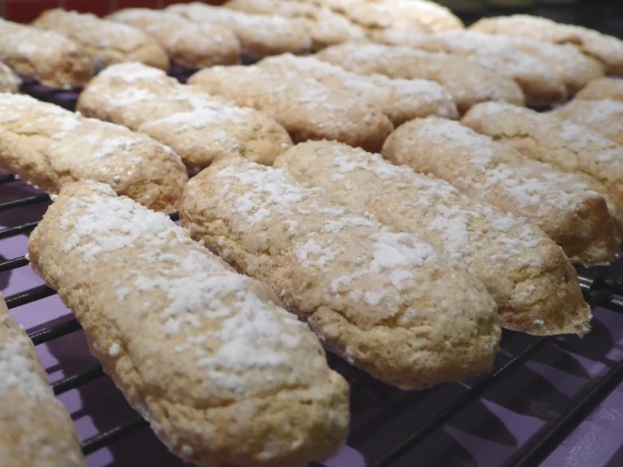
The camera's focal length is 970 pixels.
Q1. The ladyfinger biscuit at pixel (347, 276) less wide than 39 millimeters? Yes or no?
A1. Yes.

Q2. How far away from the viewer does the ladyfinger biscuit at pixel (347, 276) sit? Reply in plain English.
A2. 225 millimeters or so.

